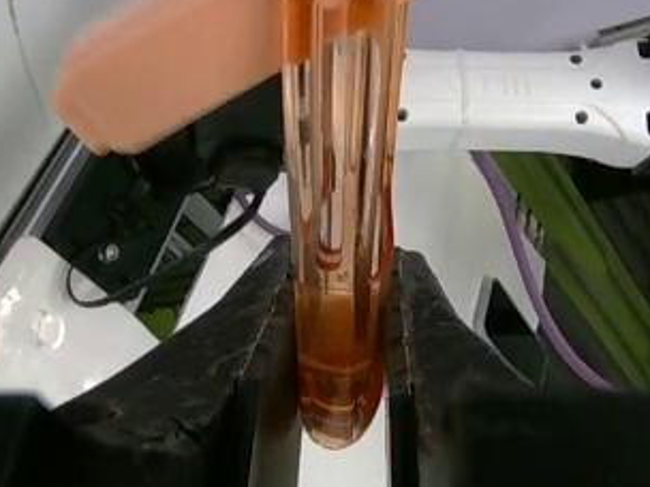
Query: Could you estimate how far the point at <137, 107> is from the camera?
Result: 4.1 inches or so.
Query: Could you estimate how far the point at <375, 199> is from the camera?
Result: 4.0 inches or so.
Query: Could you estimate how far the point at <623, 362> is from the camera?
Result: 139.5 inches or so.
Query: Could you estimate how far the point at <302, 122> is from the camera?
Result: 3.7 inches or so.
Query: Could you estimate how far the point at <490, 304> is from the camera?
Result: 35.3 inches or so.
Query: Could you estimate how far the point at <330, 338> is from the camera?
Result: 4.4 inches or so.
